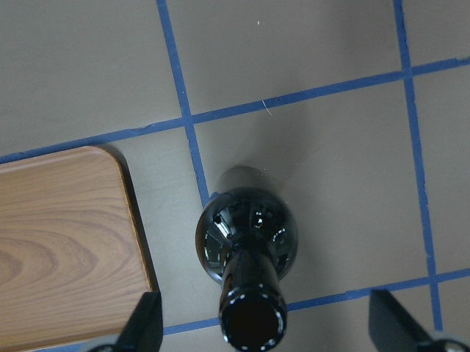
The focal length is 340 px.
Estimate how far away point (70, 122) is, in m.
0.379
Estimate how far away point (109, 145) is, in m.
0.382
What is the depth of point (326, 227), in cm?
39.5
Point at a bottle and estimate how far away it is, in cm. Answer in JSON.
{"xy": [245, 231], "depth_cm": 21.1}
